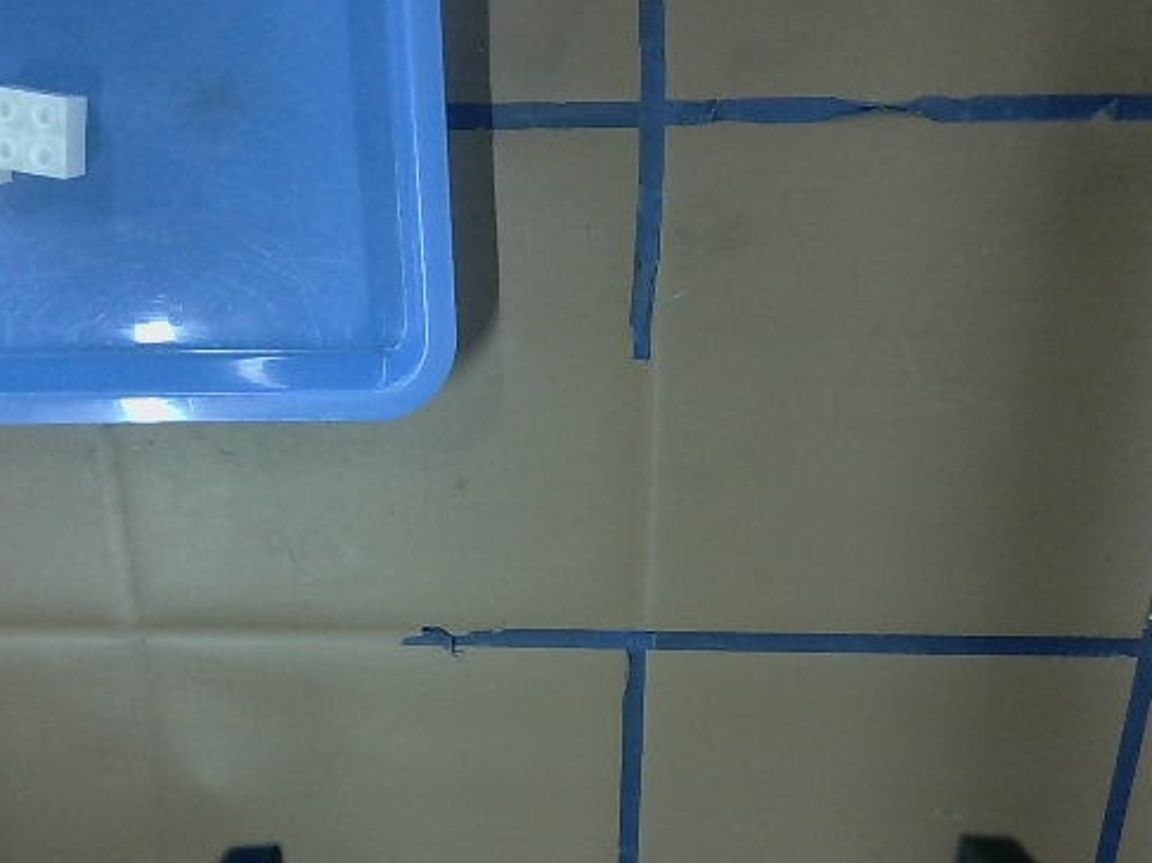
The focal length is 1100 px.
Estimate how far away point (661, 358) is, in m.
0.478
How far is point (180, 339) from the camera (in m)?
0.488
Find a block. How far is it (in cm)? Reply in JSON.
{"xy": [36, 126], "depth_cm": 44.0}
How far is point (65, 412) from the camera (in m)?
0.471
